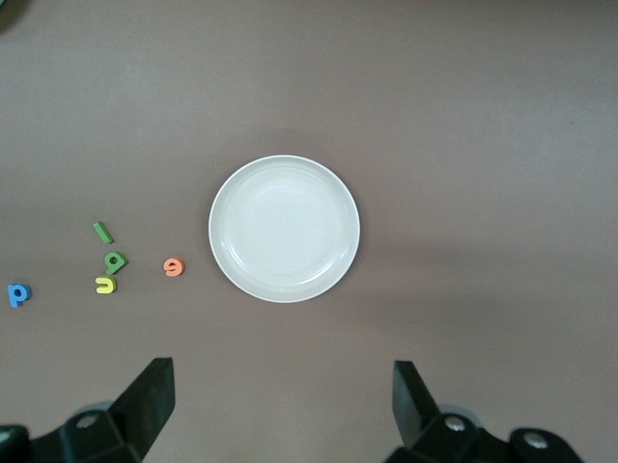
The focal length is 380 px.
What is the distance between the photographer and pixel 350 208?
49.3 centimetres

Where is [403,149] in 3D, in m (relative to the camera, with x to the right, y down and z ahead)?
(0.122, -0.112, 0.497)

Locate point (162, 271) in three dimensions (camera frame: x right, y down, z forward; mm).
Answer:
(-211, 55, 528)

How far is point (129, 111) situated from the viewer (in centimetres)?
48.6

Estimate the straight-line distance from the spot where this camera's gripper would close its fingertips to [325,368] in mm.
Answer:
421

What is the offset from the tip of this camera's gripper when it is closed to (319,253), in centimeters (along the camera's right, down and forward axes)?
(2.1, -3.2, 35.4)

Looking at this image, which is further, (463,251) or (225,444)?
(225,444)

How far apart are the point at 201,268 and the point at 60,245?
0.656 ft

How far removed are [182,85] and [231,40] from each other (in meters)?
0.084

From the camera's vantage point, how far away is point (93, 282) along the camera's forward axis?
53.1 cm

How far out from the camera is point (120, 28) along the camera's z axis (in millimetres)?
466

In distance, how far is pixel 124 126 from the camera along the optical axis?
0.489m

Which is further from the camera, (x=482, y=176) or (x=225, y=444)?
(x=225, y=444)

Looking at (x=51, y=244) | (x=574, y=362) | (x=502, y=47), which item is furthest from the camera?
(x=574, y=362)

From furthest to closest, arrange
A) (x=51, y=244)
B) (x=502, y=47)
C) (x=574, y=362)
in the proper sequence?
(x=574, y=362) > (x=51, y=244) > (x=502, y=47)

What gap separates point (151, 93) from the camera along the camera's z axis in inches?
18.95

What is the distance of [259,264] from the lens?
0.521 metres

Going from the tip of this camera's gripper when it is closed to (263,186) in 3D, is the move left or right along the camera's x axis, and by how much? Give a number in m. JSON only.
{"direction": "left", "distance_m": 0.054}

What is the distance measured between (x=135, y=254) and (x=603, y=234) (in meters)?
0.659

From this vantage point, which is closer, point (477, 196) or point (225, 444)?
point (477, 196)

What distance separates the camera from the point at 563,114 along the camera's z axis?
48.9cm

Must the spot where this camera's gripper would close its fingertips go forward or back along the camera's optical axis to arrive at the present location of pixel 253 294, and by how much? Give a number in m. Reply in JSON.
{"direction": "forward", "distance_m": 0.352}

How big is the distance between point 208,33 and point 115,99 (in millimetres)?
148

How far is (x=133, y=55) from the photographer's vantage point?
47.2cm

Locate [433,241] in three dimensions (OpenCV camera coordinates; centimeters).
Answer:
(17.0, 1.2, 52.1)

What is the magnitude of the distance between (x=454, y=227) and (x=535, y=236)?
0.384 ft

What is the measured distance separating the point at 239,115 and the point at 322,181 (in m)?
0.138
